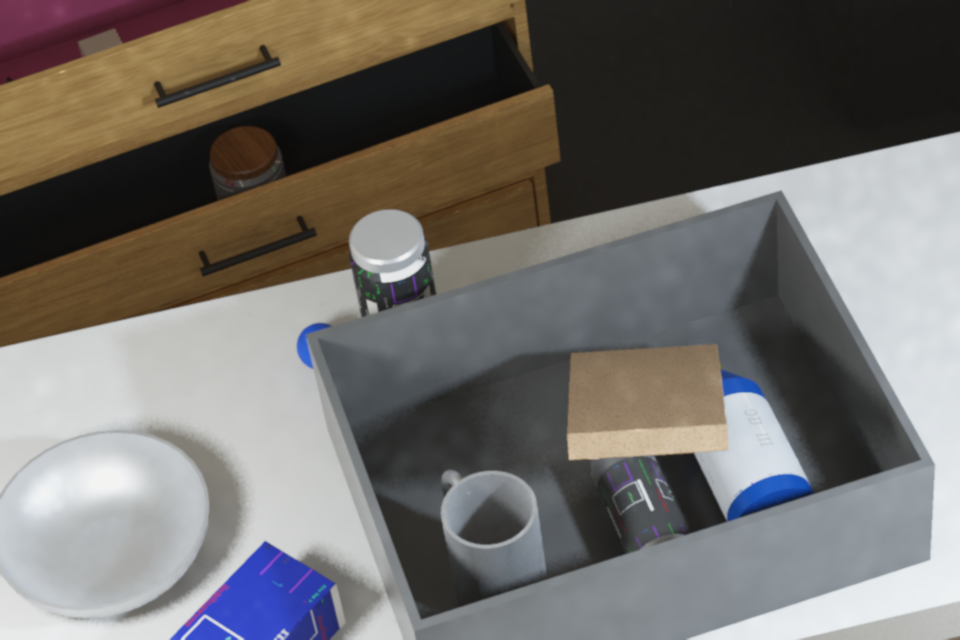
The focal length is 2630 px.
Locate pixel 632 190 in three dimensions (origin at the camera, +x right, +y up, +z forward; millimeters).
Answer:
(209, 177, 3598)

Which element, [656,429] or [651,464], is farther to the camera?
[651,464]

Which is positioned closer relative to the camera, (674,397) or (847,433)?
(674,397)

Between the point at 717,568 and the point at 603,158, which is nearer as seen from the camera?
the point at 717,568

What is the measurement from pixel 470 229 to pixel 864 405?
1460 millimetres

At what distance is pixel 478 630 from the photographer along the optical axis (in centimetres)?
189.1

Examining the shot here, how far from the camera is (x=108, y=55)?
2.838 metres

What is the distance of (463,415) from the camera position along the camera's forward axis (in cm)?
214.3

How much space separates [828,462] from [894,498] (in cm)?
14.6

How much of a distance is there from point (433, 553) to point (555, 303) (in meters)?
0.227

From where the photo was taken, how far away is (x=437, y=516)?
2079 mm

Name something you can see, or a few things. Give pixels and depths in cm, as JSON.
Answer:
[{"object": "box", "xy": [646, 402], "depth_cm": 195.6}]

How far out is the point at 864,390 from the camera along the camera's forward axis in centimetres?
201.9

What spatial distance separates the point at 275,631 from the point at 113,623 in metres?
0.158

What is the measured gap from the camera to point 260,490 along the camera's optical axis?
211.7cm

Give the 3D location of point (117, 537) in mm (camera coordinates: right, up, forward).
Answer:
(-289, -173, 2095)

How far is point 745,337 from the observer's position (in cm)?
216.8

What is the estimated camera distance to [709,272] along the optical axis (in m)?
2.146
